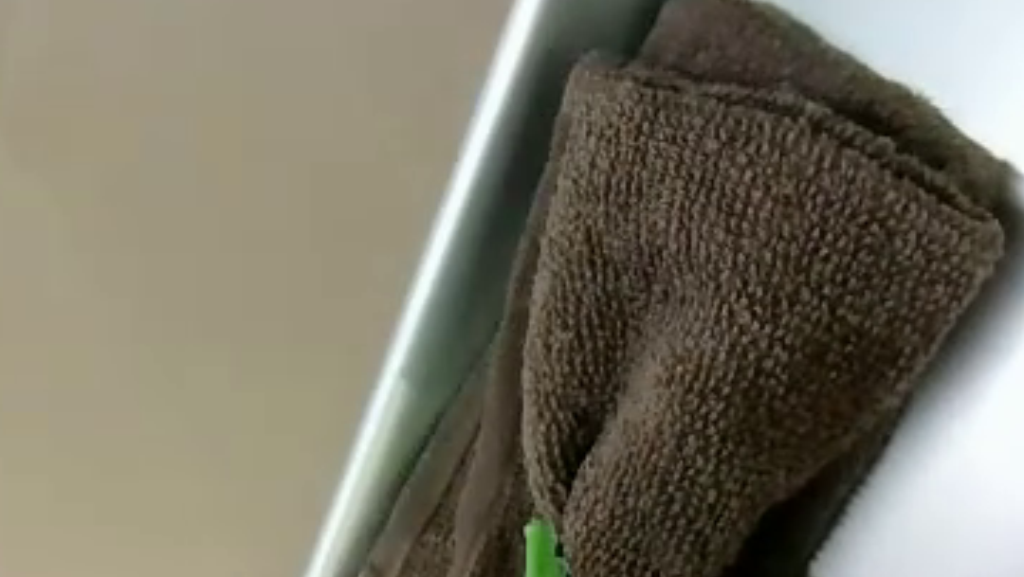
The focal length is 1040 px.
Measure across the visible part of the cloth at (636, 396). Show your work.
Physical size ≈ 5.5 cm
Endpoints: (499, 336), (851, 490)
Size in the image = √((851 − 499)² + (490 − 336)²) = 384 px
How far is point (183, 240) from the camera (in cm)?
27.6
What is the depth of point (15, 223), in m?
0.38
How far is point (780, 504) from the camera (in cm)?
13.4
